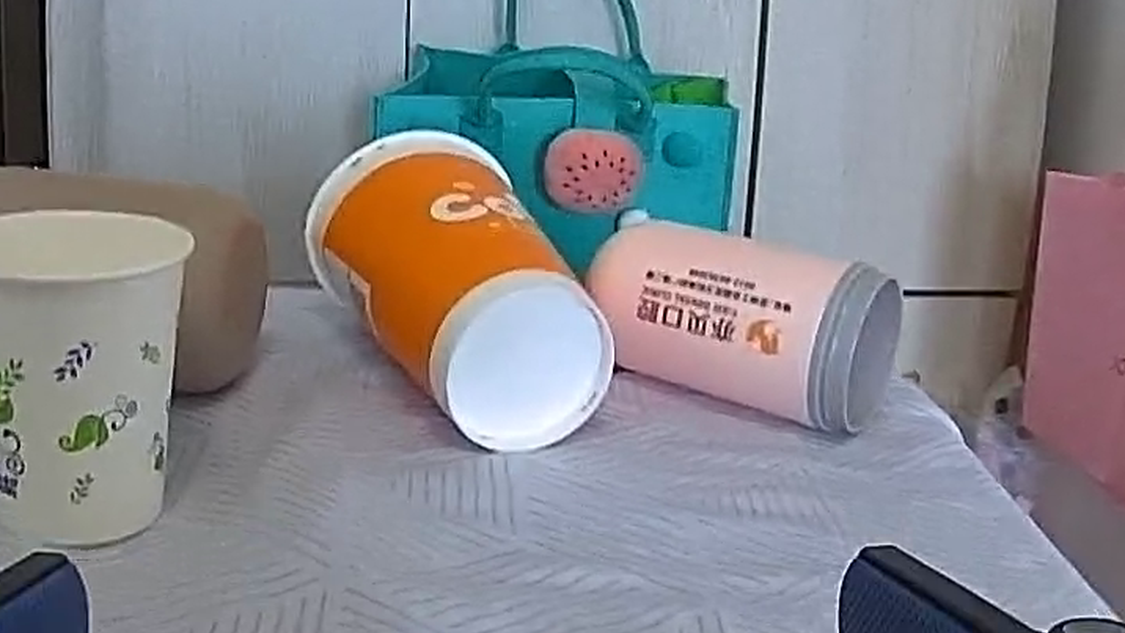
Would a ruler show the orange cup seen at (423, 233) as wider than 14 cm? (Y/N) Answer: N.
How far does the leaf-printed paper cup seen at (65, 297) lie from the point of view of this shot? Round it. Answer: About 28 cm.
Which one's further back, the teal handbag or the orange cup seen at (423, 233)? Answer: The teal handbag.
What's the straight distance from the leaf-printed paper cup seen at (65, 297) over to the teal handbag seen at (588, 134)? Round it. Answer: About 68 cm.
